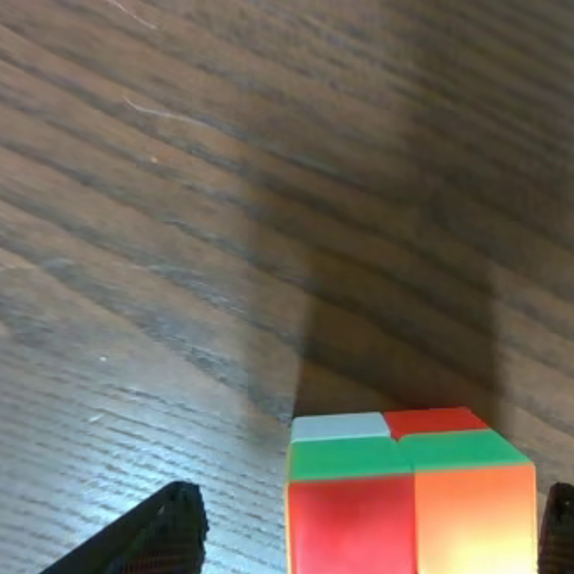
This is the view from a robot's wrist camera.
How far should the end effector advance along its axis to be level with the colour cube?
1.3 centimetres
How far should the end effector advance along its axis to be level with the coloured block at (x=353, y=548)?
0.7 centimetres
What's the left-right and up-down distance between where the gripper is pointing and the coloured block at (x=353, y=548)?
0.1 centimetres left / 1.6 centimetres down
